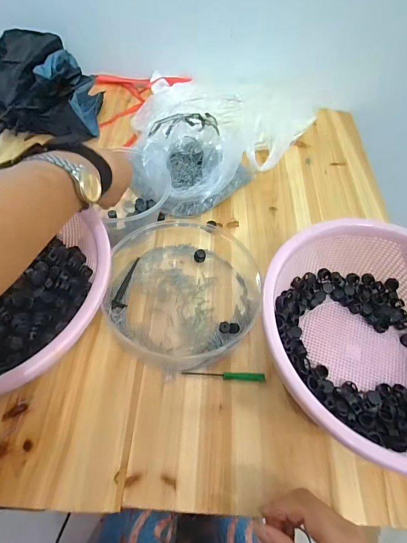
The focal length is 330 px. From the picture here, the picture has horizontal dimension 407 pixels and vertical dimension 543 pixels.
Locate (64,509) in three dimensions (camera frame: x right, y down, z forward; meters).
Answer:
(-0.135, 0.230, 0.323)

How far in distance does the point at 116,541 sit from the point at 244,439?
0.300 metres

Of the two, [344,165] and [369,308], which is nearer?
[369,308]

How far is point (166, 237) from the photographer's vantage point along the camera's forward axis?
1.699 ft

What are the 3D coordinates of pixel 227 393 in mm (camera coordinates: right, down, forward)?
(28, 144, 394)

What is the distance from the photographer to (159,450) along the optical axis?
0.356 m

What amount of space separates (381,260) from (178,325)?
0.956 feet

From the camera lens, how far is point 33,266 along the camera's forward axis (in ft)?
1.342

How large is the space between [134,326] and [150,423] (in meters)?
0.117

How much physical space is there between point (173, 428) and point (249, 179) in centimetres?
42.9

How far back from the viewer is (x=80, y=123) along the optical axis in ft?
1.954

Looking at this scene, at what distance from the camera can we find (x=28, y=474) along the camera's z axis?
336mm

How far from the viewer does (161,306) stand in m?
0.448

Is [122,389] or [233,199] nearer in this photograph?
[122,389]

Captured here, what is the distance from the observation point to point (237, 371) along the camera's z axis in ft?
1.347

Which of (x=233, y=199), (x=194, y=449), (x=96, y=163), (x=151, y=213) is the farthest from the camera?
(x=233, y=199)

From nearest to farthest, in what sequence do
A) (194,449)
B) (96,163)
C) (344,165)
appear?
(96,163)
(194,449)
(344,165)

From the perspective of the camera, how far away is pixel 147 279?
0.468 meters

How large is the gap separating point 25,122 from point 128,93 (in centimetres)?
22.5

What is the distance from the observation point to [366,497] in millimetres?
348

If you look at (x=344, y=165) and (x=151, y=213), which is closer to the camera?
(x=151, y=213)

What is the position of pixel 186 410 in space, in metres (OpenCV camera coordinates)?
(-0.020, 0.159, 0.380)

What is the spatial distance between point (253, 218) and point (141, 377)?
0.312m
